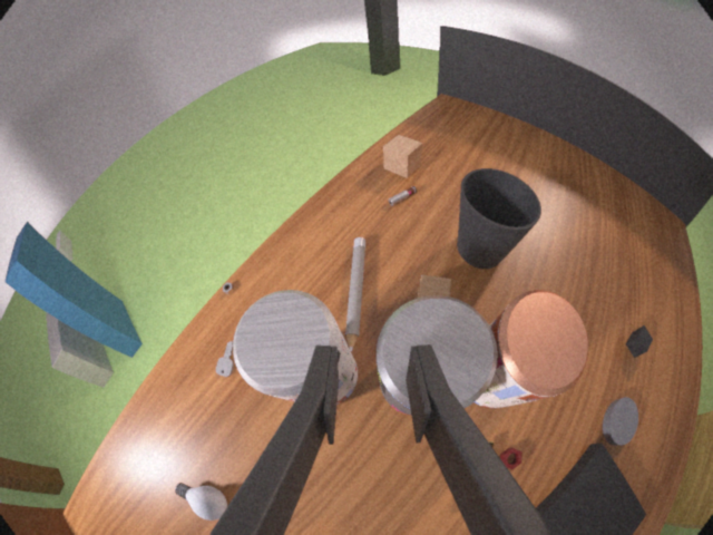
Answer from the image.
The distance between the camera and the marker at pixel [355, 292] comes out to 0.277 metres.
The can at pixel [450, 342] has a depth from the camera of 0.145 metres.
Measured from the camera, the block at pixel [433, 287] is 0.252 metres away.
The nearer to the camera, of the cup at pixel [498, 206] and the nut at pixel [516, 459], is the nut.
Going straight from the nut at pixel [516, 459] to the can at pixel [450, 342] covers 0.167 metres.
